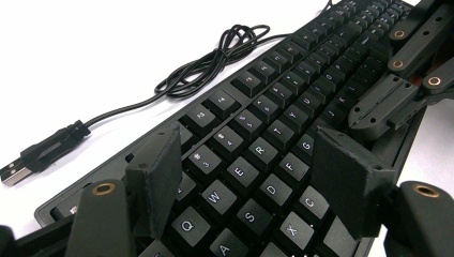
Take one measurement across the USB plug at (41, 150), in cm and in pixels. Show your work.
Real size ≈ 1.2 cm
Opposite edges: (38, 144), (49, 163)
Size in pixels = √((49 − 38)² + (163 − 144)²) = 22 px
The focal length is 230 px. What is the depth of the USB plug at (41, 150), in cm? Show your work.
Depth = focal length × real size ÷ size in pixels = 230 × 1.2 ÷ 22 = 12.5 cm
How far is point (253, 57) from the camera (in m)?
0.217
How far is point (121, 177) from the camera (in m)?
0.115
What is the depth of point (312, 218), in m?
0.118
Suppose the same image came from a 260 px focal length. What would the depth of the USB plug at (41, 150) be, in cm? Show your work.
Depth = focal length × real size ÷ size in pixels = 260 × 1.2 ÷ 22 = 14.2 cm
